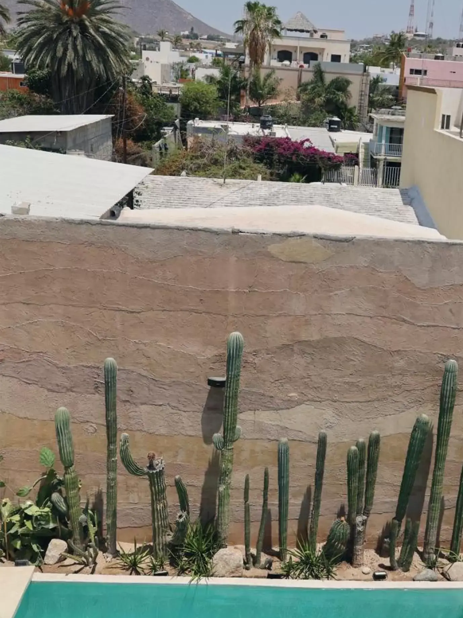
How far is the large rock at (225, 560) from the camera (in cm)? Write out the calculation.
Edges: (211, 561), (244, 561)
Actual size ≈ 33.1 cm
Apparent size = 244 - 211 = 33 px
Focal length ≈ 770 px
Distance from the camera = focal length · actual size / apparent size = 770 · 33.1 / 33 = 772.3 cm
